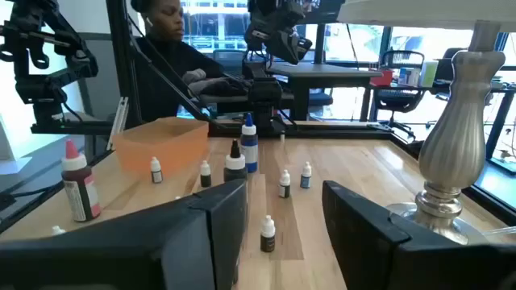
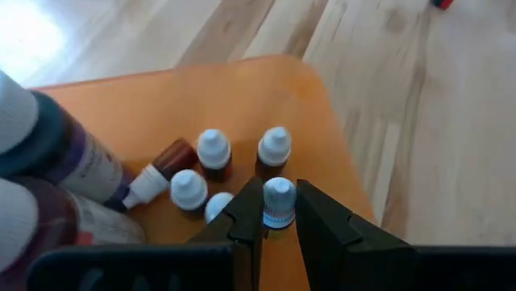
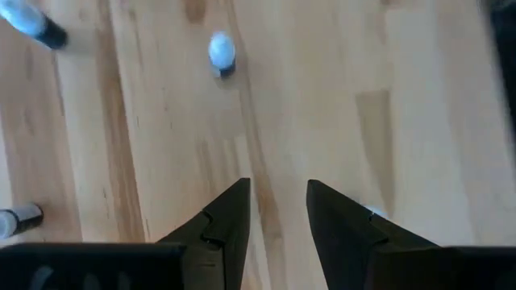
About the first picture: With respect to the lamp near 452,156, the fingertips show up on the left side of the frame.
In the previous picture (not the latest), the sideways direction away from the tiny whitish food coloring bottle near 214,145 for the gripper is right.
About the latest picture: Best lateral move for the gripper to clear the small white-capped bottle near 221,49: right.
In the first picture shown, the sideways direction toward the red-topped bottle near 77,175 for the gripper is left.
